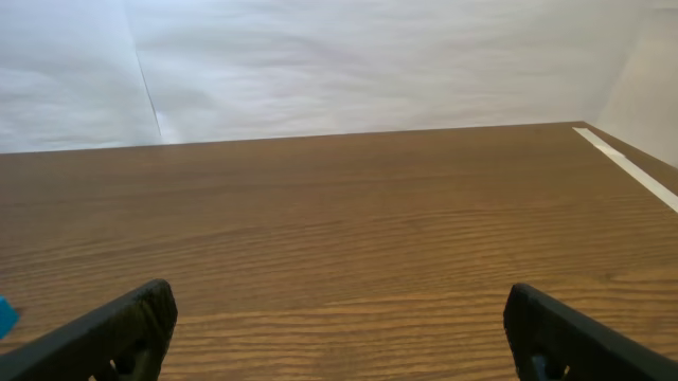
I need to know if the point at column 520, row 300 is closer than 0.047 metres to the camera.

no

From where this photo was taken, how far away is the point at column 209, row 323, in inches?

11.6 inches.

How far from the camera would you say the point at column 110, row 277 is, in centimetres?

Roughly 34.4 centimetres from the viewpoint.

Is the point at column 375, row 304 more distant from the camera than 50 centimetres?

no

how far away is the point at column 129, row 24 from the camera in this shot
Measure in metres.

0.506 metres from the camera.

